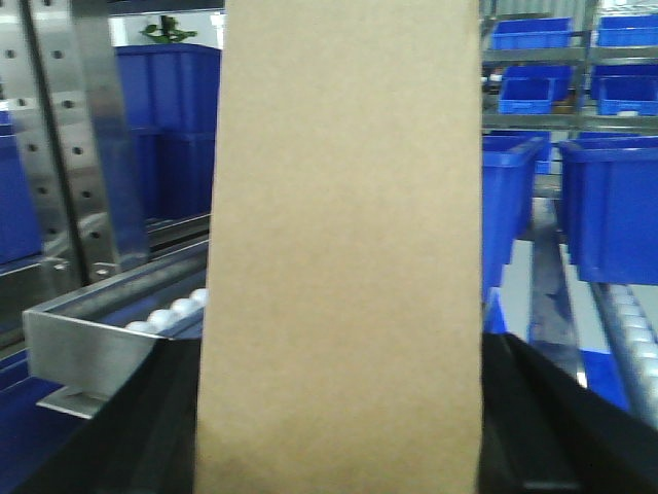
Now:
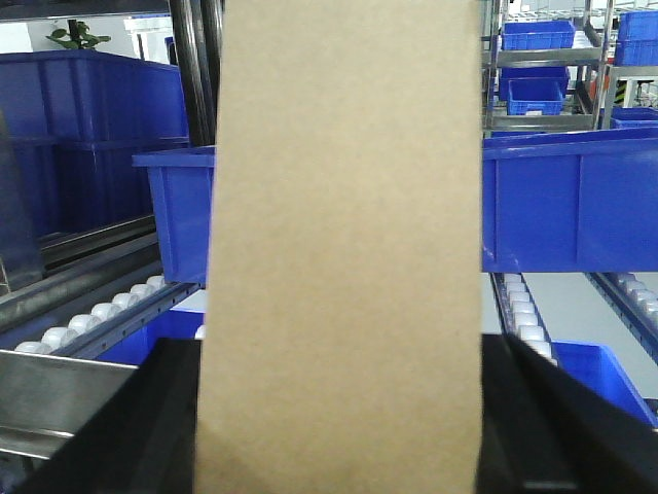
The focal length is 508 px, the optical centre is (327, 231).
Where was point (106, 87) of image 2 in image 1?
[206, 81]
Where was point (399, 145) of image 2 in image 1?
moved
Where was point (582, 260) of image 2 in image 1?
out of view
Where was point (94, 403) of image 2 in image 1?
hidden
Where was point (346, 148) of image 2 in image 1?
moved
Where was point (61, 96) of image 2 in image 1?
[164, 88]
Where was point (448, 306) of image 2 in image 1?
moved
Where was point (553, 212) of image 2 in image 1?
out of view
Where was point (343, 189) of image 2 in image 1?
moved
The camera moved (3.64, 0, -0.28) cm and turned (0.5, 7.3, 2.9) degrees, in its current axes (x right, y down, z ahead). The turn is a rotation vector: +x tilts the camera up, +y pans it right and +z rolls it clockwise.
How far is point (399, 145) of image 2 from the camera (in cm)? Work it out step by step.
In image 1: it moved, so can't triangulate
Depth ≈ 8.3 cm
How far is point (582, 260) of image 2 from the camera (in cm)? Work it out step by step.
In image 1: out of view, so can't triangulate
Depth ≈ 65.7 cm
